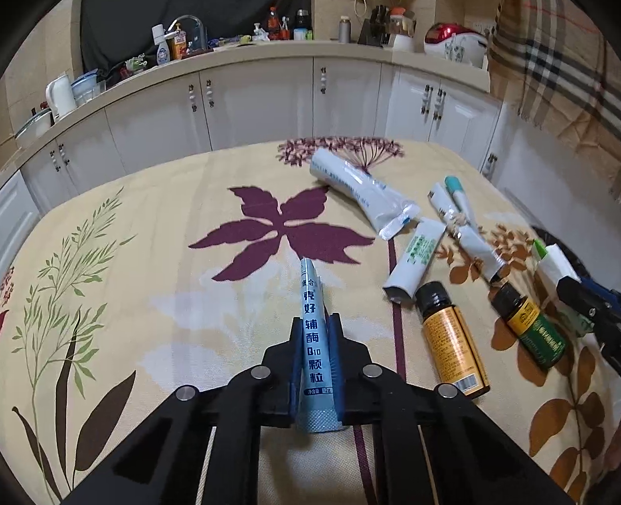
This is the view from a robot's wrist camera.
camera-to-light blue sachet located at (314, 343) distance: 104 millimetres
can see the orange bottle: Yes
